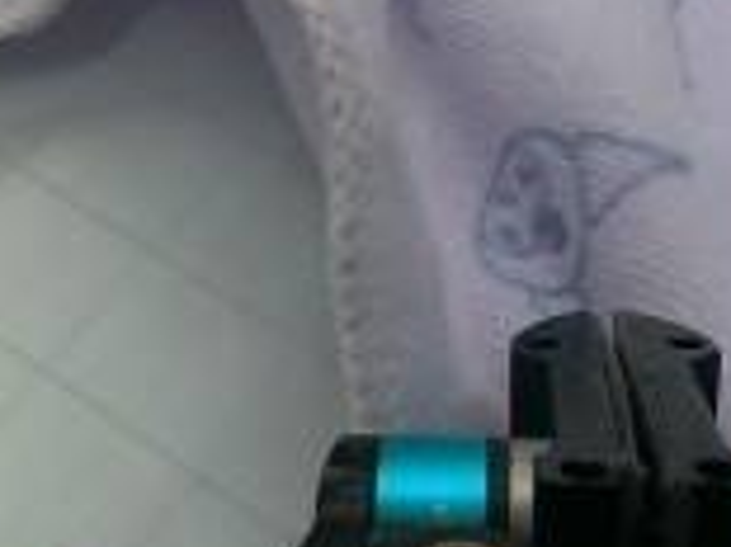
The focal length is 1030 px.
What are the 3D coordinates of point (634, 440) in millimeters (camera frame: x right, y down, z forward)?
(23, 15, 86)

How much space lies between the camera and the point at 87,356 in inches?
4.99

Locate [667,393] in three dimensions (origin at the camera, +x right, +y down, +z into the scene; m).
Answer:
(0.026, 0.010, 0.086)

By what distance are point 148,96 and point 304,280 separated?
38 mm

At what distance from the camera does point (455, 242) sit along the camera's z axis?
4.69 inches

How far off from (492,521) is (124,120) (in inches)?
3.40

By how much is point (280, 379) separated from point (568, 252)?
36 mm

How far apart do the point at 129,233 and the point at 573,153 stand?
57 millimetres

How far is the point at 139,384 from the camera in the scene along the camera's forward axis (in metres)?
0.124

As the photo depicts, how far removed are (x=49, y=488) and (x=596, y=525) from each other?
68mm

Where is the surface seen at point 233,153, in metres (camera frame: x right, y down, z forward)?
(-0.017, -0.016, 0.140)

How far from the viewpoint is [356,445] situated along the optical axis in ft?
0.287

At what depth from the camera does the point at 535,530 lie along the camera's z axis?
0.078 meters

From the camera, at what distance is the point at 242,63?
0.148m

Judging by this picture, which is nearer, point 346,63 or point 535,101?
point 346,63

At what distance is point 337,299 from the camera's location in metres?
0.102

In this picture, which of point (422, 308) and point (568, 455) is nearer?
point (568, 455)

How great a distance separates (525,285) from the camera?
115mm

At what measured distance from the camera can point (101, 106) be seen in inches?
5.78

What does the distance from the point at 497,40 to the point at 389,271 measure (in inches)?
1.64

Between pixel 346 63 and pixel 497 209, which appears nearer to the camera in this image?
pixel 346 63
